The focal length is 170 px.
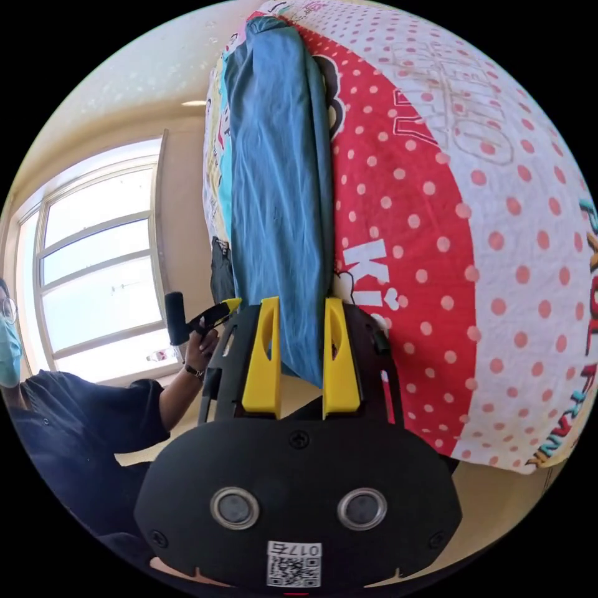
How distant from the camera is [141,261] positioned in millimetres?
1003

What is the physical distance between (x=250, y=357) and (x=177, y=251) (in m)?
1.292

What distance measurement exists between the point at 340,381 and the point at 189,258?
1.301m

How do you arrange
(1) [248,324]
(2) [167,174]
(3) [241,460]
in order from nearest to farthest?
(3) [241,460]
(1) [248,324]
(2) [167,174]

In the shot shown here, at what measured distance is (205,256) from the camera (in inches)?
43.64

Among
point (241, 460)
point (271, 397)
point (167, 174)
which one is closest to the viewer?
point (241, 460)

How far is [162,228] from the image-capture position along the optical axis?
3.054ft

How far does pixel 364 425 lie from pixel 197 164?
5.204ft

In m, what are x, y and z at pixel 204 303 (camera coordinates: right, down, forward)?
(-0.659, -0.022, 1.159)

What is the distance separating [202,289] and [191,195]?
692 millimetres

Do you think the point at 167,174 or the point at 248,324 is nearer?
the point at 248,324

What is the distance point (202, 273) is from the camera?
3.678ft

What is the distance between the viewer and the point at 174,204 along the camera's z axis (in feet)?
3.042

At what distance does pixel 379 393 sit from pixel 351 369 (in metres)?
0.017

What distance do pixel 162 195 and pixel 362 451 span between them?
151.3 cm

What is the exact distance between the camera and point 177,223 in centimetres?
97.0

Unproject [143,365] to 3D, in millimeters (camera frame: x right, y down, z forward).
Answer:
(-1234, 475, 1052)

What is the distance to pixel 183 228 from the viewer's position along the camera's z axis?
3.271 ft

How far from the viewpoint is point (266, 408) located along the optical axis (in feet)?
0.199

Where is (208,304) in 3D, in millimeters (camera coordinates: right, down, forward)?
(-632, -13, 1177)

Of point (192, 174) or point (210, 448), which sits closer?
point (210, 448)

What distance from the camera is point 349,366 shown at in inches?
2.94
